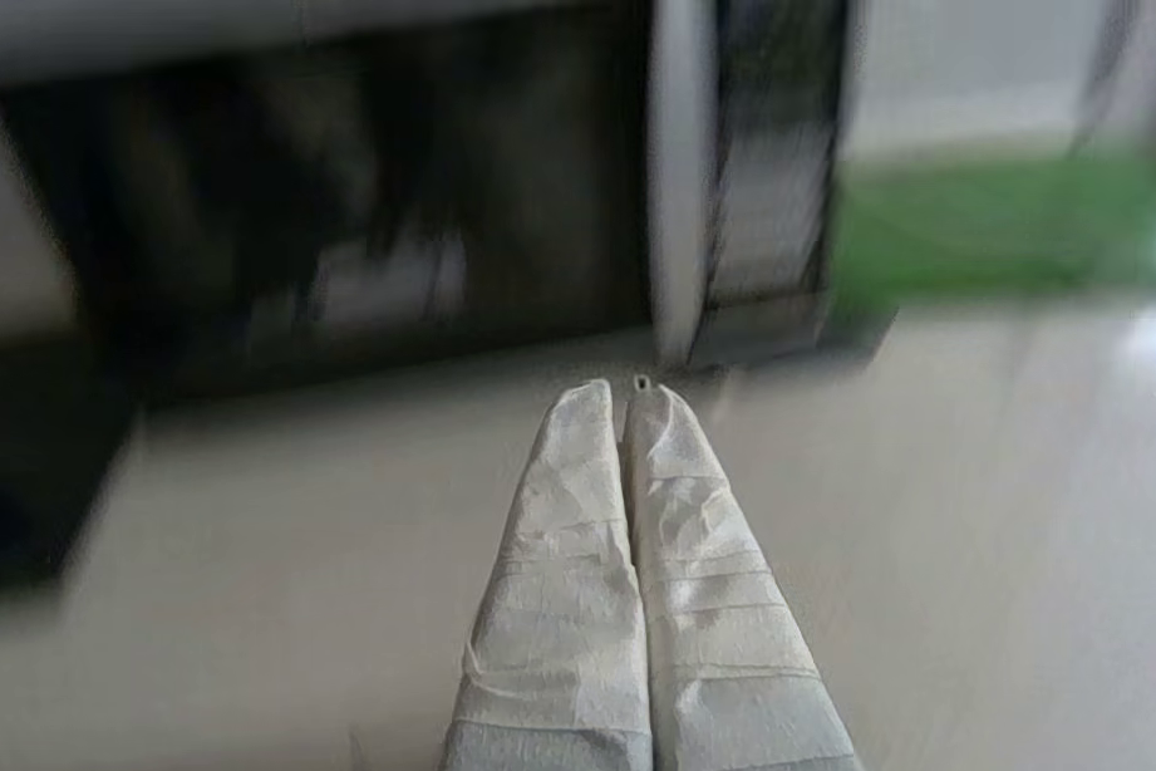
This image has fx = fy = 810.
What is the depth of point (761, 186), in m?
0.51
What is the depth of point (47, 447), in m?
0.62
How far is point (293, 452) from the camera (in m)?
0.58
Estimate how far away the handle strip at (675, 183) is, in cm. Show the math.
Actual size ≈ 3.9 cm
Opposite edges: (648, 183), (712, 183)
Size in pixels = 712 - 648 = 64 px
Depth = focal length × actual size / size in pixels = 810 × 3.9 / 64 = 49.4 cm
